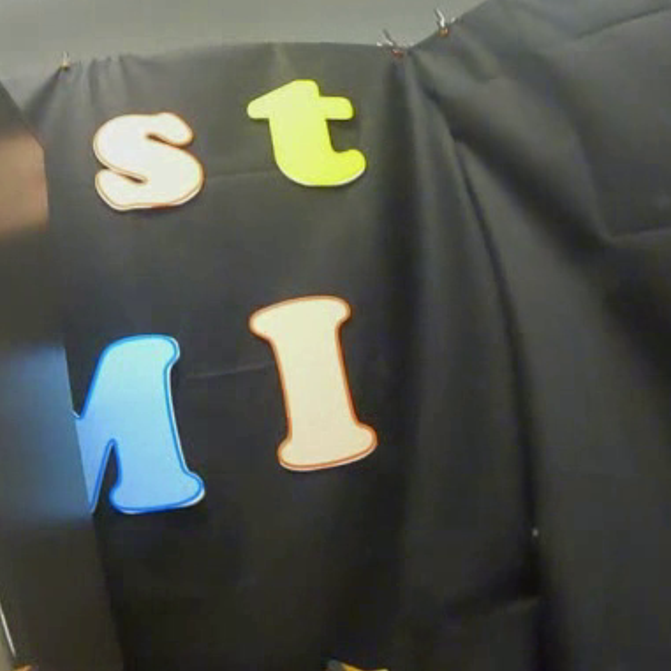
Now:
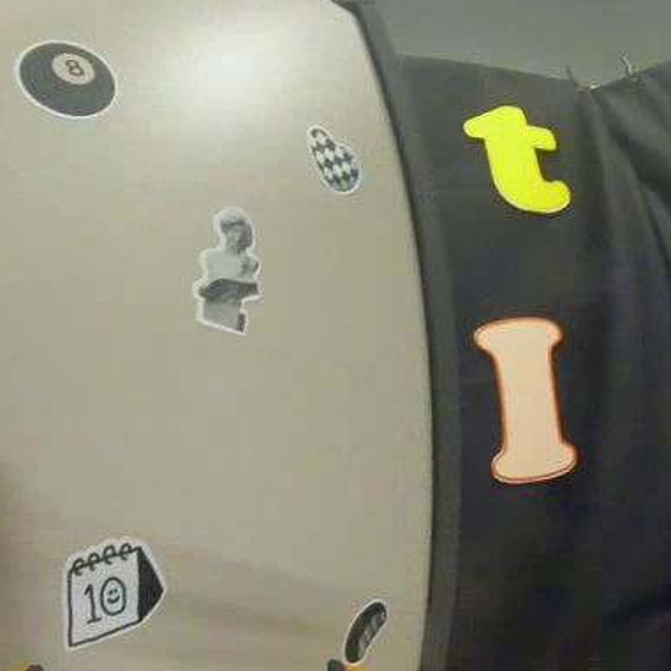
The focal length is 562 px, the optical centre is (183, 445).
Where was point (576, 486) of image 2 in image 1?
[391, 470]
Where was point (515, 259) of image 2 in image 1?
[303, 238]
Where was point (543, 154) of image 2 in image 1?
[337, 124]
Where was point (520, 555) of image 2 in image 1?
[326, 545]
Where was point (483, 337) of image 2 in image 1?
[258, 322]
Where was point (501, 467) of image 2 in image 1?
[287, 455]
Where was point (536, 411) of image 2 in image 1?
[323, 393]
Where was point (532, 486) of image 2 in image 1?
[328, 473]
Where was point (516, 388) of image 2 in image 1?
[299, 371]
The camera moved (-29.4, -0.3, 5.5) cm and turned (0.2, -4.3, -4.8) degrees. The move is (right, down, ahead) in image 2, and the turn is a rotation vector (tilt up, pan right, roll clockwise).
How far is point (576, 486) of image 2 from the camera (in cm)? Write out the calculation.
In image 1: (391, 470)
Lens distortion: too large to triangulate
Estimated depth ≈ 82.6 cm
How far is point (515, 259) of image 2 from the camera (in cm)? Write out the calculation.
In image 1: (303, 238)
Lens distortion: too large to triangulate
Estimated depth ≈ 82.1 cm
